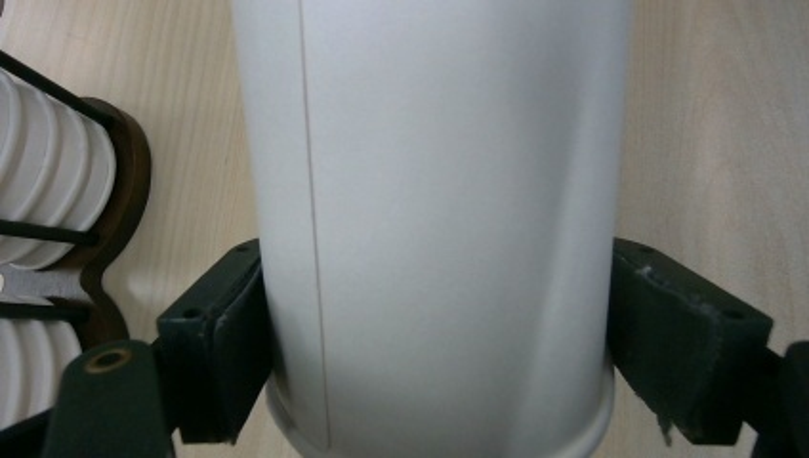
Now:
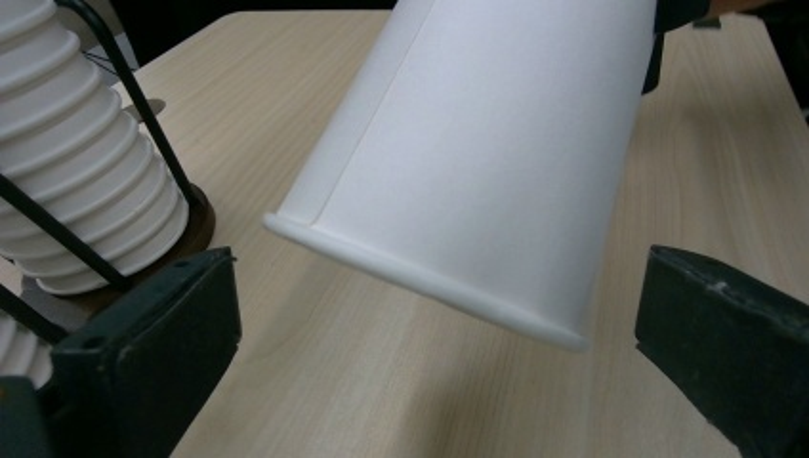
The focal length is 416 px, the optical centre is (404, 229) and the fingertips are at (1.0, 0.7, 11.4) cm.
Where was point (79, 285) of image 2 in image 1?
[48, 255]
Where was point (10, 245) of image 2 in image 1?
out of view
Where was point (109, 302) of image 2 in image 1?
[87, 259]
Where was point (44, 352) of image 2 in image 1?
[62, 330]
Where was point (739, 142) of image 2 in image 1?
out of view
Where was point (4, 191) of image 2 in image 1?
out of view
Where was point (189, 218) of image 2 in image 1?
[113, 142]
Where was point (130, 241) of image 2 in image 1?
[65, 197]
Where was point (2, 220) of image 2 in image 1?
out of view
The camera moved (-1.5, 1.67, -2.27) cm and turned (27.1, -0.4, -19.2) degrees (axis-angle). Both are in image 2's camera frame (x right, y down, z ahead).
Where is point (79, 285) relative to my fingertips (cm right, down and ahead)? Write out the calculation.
In image 1: (48, 255)
Lens distortion: small
Corrected for the turn = (48, 255) rotated by (-27.1, 0.4, 19.2) degrees = (4, 332)
Parallax in x = 4 − 79 = -75 px
Pixels from centre = 4 − 404 = -400 px
Depth = (focal length × move right − pixels from centre × move ahead) / parallax = (416 × (-1.5) − (-400) × (-2.27)) / (-75) = (-624 − 908) / (-75) = -1532 / (-75) = 20.4 cm
Right of the camera ≈ -16.2 cm
Down from the camera ≈ 2.8 cm
From the fingertips = (right, down, depth) − fingertips = (-16.2, 2.8, 20.4) − (1.0, 0.7, 11.4) = (-17.2, 2.1, 9.0) cm
Is that point where the fingertips would close? no
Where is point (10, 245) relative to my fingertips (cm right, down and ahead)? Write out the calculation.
In image 1: out of view, so can't triangulate
Depth ≈ 18.5 cm
Right of the camera ≈ -17.7 cm
Down from the camera ≈ 0.7 cm
From the fingertips = (right, down, depth) − fingertips = (-17.7, 0.7, 18.5) − (1.0, 0.7, 11.4) = (-18.7, 0.0, 7.1) cm
Is that point where the fingertips would close? no
